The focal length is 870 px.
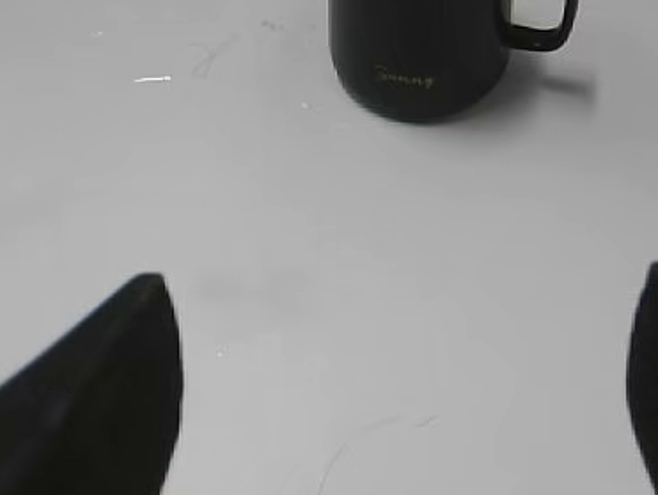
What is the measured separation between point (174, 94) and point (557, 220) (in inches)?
7.60

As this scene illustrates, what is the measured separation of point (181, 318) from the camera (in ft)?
1.192

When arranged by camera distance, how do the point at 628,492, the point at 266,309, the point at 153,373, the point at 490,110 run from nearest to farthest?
the point at 153,373 < the point at 628,492 < the point at 266,309 < the point at 490,110

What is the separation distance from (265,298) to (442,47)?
130mm

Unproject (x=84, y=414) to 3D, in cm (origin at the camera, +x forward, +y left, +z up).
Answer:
(9.3, 2.4, -1.6)

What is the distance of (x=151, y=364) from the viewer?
0.367 ft

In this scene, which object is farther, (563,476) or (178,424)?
(563,476)

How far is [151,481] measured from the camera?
115 mm

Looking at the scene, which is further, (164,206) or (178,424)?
(164,206)

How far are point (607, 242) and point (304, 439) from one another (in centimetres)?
15.0

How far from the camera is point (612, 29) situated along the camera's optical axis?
431mm

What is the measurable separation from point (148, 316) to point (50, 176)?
0.316 metres

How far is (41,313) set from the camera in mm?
370

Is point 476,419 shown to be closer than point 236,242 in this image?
Yes

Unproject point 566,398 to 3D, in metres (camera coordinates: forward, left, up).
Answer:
(0.333, -0.091, -0.057)

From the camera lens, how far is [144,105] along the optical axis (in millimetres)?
425

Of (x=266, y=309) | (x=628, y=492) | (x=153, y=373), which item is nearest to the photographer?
(x=153, y=373)

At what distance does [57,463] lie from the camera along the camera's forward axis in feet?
0.286

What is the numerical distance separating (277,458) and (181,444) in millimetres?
36

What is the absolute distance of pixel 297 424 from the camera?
1.104 feet

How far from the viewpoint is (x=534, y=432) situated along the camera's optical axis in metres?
0.327

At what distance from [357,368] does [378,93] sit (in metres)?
0.128

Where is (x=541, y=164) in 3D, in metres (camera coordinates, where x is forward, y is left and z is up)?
(0.390, -0.097, 0.038)
